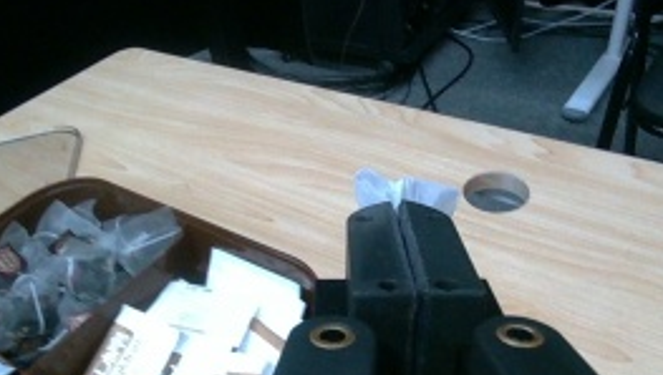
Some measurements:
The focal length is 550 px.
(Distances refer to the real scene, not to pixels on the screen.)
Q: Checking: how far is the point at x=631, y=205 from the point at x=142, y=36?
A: Looks like 139.3 centimeters.
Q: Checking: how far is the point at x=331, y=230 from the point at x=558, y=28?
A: Looks like 187.4 centimeters.
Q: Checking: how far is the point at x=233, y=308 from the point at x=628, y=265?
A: Looks like 25.4 centimeters.
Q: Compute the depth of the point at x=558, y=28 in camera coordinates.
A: Around 199.2 centimeters.
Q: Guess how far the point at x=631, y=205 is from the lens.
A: Around 39.2 centimeters.
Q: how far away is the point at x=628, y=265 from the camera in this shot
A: I'd say 35.0 centimeters.
